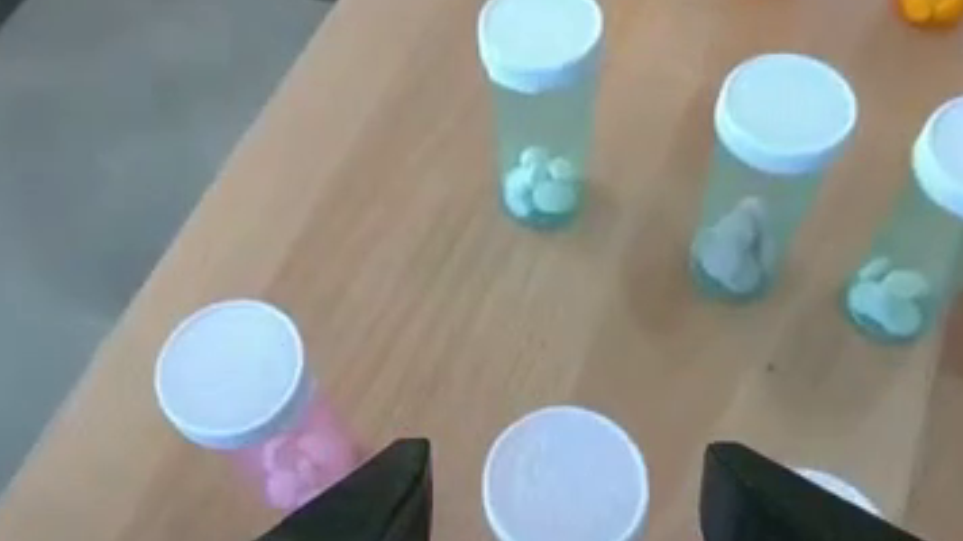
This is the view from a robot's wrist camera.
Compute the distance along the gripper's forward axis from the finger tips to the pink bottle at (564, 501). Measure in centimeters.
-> 2.3 centimeters
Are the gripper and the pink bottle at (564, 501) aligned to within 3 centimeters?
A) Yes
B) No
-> A
